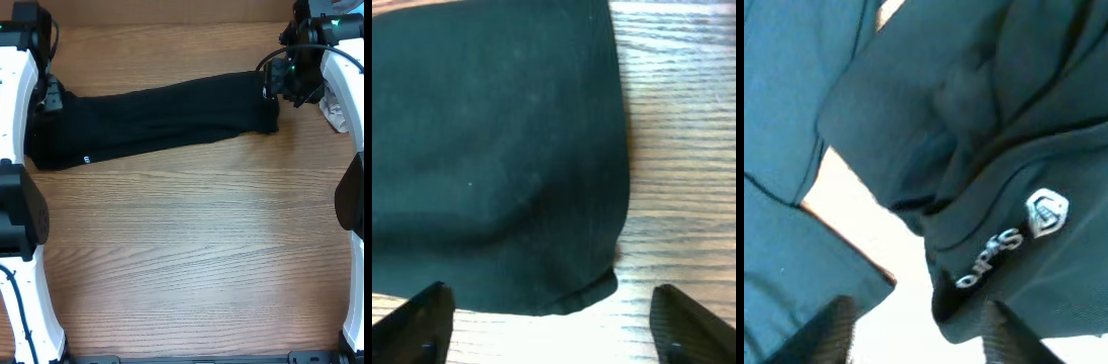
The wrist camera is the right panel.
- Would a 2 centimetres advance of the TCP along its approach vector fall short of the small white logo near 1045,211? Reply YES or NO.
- YES
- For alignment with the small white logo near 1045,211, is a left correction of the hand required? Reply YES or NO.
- NO
